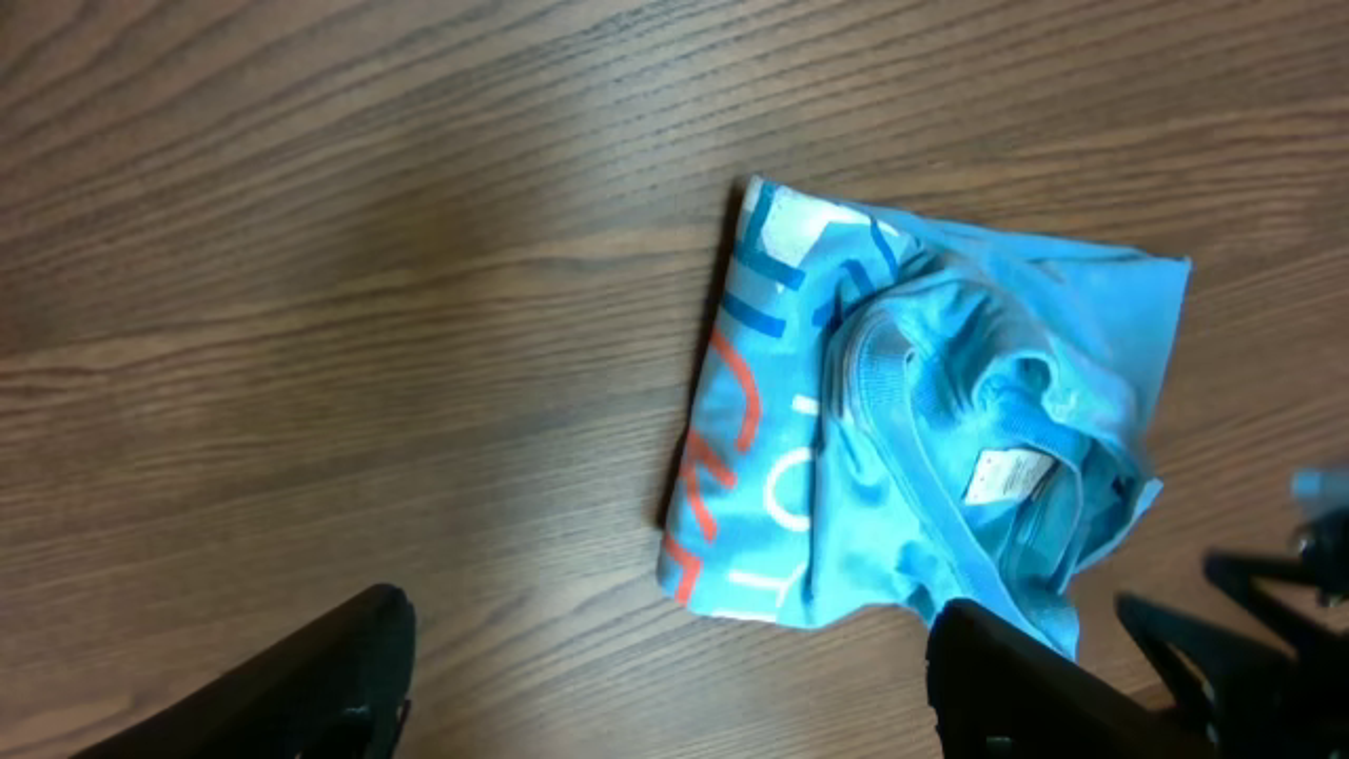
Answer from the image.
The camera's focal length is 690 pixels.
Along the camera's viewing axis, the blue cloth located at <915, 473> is 284 mm out.
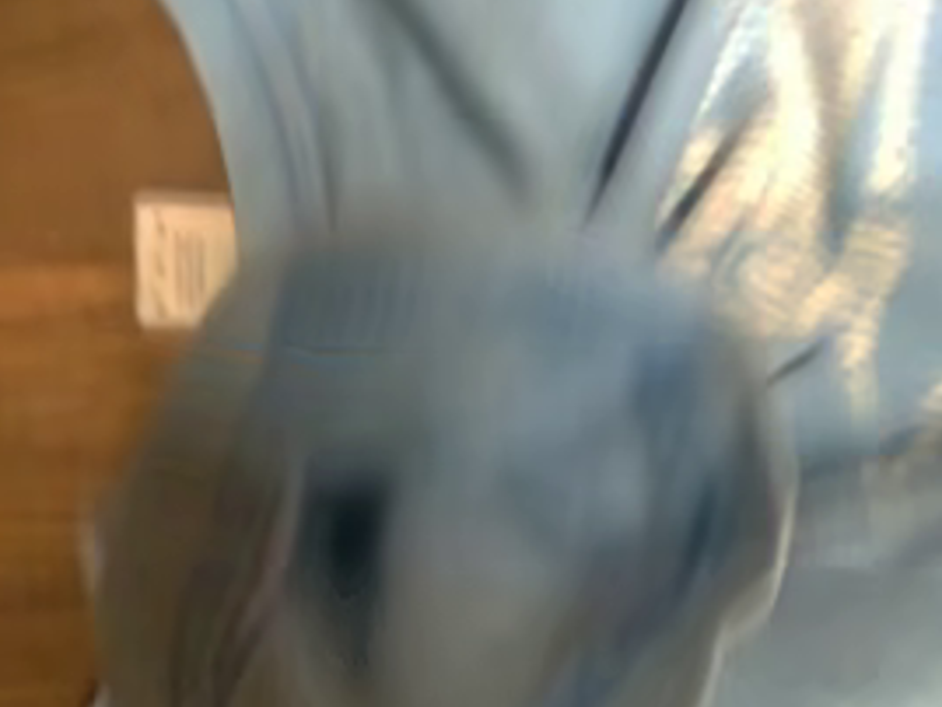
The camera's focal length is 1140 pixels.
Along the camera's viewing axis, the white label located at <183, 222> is 245 mm out.
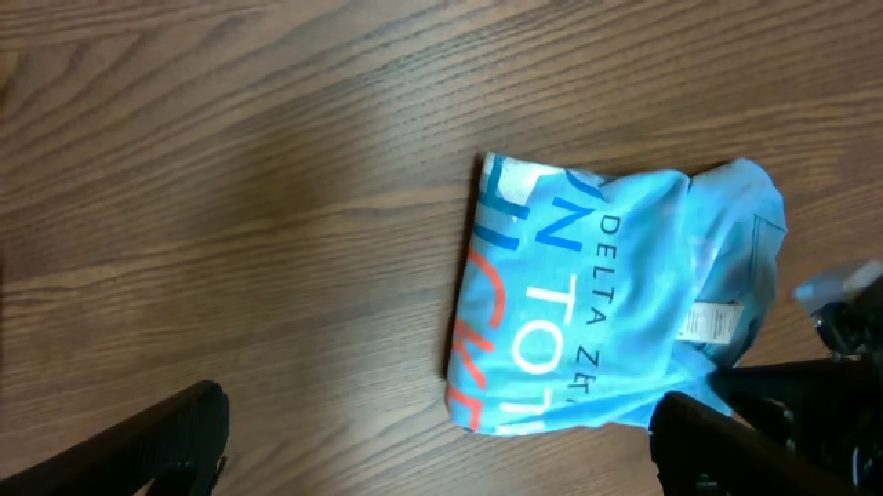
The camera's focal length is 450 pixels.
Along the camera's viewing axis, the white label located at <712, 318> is 319 mm out.
